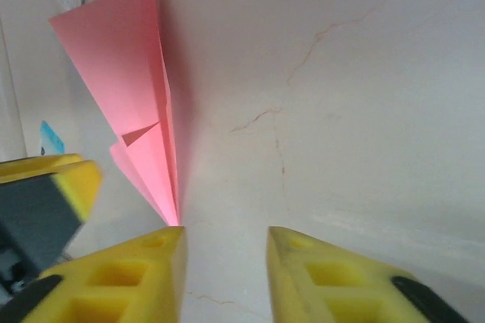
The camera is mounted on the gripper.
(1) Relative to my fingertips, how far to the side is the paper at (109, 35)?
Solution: 8.4 cm left, approximately.
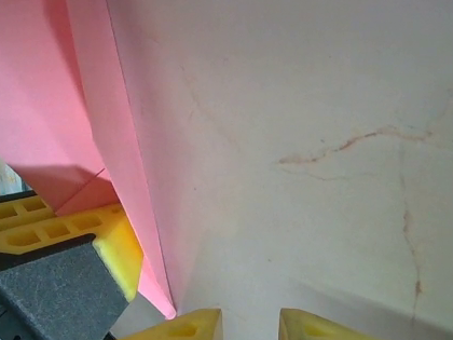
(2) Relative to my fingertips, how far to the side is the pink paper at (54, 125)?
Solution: 7.5 cm left, approximately.
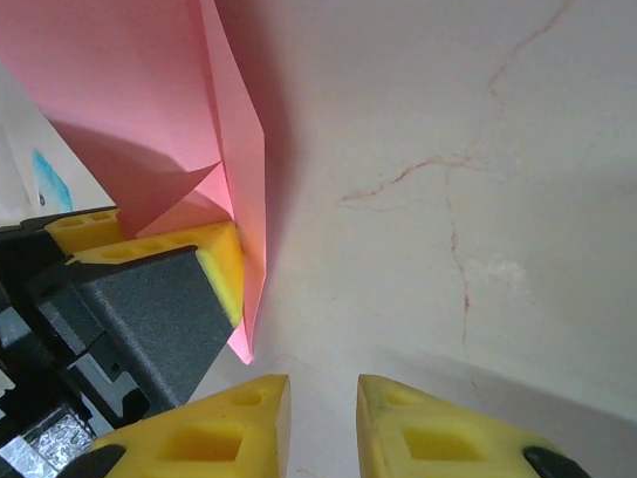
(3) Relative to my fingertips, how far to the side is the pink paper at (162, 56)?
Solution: 5.4 cm left, approximately.
